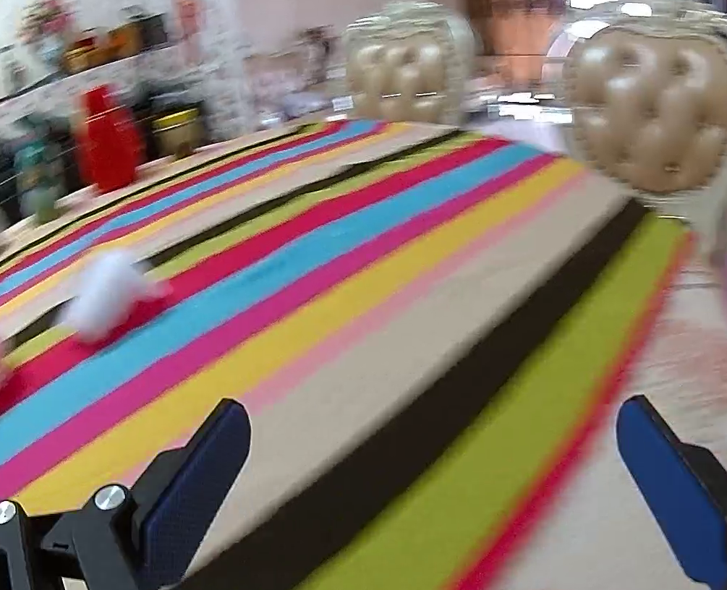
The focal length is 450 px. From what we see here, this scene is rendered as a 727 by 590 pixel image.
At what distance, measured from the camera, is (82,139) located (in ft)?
2.662

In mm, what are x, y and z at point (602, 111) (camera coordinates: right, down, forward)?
(537, -424, 854)

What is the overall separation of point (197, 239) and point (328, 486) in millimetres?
394

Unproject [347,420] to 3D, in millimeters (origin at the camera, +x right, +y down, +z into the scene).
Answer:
(-10, 68, 236)

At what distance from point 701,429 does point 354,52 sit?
1.515 metres

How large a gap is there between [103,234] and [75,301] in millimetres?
317

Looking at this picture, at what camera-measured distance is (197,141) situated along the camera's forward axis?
99.0 cm

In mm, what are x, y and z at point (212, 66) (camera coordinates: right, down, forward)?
(-984, -1379, 2390)

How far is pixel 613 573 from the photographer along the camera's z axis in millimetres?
132

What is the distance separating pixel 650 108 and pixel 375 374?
0.914m

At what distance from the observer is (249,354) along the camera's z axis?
0.303 m

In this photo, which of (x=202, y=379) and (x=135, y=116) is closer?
(x=202, y=379)

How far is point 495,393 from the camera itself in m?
0.233

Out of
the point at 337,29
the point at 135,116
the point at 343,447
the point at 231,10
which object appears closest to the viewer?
the point at 343,447

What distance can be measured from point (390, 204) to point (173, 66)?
271.0 cm

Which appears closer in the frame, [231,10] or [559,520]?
[559,520]

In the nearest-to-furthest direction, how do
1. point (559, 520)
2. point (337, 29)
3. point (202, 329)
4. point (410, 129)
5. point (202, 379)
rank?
point (559, 520) < point (202, 379) < point (202, 329) < point (410, 129) < point (337, 29)

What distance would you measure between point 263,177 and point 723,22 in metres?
1.016

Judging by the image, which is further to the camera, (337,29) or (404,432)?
(337,29)

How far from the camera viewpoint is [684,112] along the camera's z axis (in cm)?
71.4

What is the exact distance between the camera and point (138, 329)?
0.357m

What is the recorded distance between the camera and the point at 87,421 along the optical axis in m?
0.263

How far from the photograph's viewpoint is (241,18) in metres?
3.044
